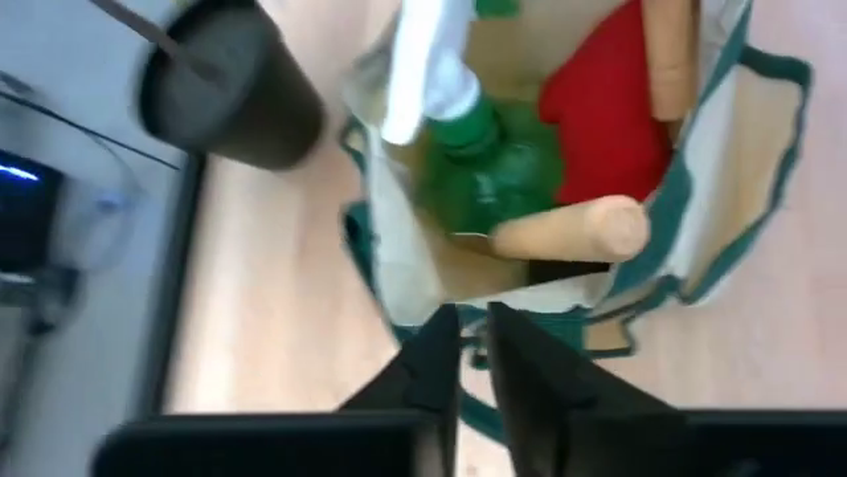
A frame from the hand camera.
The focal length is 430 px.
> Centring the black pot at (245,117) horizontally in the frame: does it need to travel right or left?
right
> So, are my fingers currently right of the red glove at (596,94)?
no
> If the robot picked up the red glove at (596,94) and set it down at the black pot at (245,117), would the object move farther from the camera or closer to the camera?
farther
